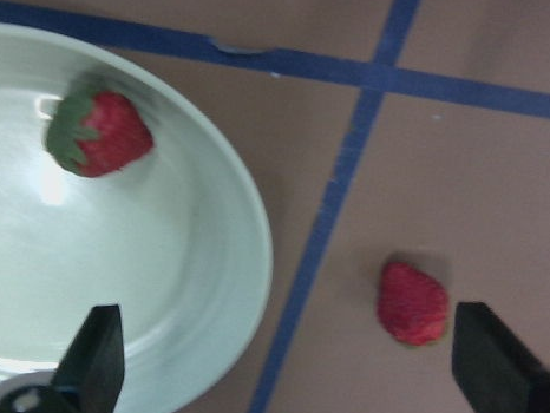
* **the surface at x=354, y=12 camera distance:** 0.189 m.
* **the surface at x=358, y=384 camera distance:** 0.294 m.
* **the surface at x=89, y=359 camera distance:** 0.116 m.
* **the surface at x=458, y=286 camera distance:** 0.264 m.
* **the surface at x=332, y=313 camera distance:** 0.265 m.
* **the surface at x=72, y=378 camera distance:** 0.109 m.
